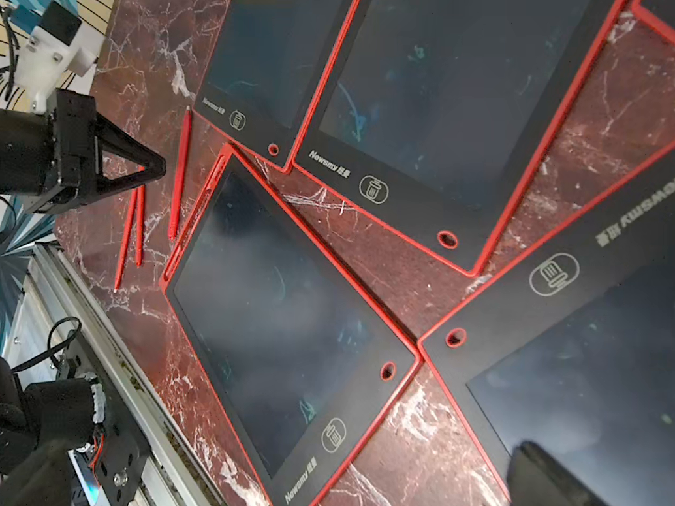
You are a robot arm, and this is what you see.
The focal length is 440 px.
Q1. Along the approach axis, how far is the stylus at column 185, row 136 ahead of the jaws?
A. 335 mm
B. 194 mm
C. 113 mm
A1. A. 335 mm

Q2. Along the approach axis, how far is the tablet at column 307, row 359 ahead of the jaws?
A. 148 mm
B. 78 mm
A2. A. 148 mm

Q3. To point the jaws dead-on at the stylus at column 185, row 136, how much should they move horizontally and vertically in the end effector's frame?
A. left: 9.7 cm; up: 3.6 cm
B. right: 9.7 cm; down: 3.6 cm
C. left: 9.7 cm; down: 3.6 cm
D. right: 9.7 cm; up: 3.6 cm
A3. C. left: 9.7 cm; down: 3.6 cm

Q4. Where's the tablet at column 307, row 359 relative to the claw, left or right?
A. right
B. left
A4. A. right

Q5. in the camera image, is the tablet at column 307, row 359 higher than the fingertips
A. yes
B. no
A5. A. yes

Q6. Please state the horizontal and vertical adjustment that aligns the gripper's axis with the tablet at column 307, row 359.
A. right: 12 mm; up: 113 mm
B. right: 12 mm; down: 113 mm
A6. B. right: 12 mm; down: 113 mm

